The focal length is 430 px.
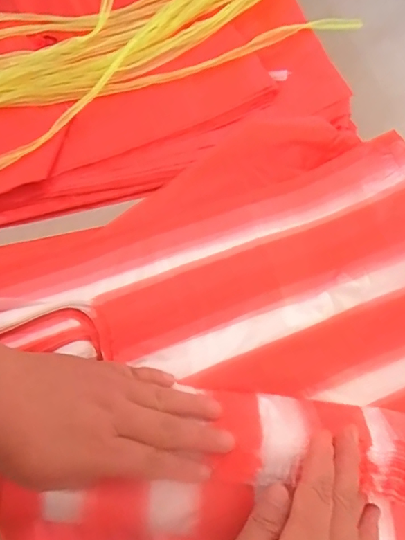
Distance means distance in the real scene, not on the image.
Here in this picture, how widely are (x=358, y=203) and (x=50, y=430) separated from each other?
33.7 cm

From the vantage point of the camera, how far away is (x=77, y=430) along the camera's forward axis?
0.901ft

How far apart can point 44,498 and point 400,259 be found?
356 millimetres

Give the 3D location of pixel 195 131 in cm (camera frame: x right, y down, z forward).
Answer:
(-0.8, -15.5, 47.5)

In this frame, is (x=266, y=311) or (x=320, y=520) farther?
(x=266, y=311)

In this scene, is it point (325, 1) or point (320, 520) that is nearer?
point (320, 520)

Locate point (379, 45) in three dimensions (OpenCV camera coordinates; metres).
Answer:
(0.243, -0.311, 0.603)

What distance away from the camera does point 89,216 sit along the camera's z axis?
43.2 cm

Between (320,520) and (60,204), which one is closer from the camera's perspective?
(320,520)

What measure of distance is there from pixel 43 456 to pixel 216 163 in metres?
0.321

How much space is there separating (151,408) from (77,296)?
0.118 metres

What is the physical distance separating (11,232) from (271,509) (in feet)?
1.068

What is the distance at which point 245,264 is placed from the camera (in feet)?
1.301

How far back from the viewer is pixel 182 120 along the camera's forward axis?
0.480m

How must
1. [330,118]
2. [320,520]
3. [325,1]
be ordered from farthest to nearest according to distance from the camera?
[325,1] > [330,118] > [320,520]

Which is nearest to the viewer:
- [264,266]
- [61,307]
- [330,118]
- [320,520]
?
[320,520]

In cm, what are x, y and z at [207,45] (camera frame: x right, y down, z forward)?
(0.5, -26.9, 50.5)

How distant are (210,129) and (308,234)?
0.164 m

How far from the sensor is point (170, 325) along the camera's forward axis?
373mm

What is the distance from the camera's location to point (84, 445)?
27.3 centimetres

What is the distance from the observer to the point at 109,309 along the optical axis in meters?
0.368

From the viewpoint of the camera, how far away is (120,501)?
1.034 feet

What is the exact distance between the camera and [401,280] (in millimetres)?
404
